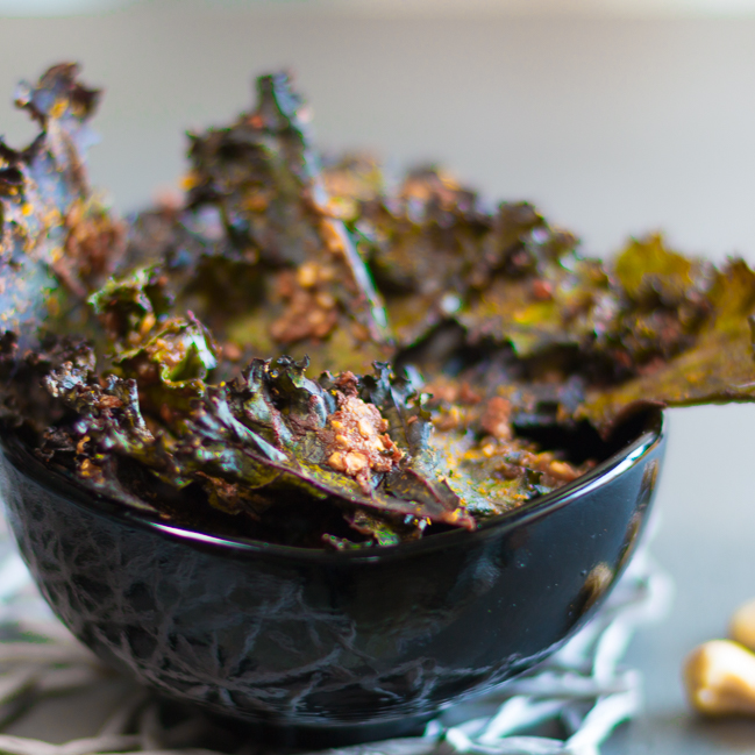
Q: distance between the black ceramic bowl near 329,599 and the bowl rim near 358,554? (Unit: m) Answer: Just about 0.009 m.
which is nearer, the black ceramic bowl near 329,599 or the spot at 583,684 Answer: The black ceramic bowl near 329,599 is nearer the lens.
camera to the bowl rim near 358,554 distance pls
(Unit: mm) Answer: Looks like 259 mm.
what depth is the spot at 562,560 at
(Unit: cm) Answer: Maybe 27.5 cm.
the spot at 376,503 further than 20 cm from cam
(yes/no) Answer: Yes
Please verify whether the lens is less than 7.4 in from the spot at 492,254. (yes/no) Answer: No
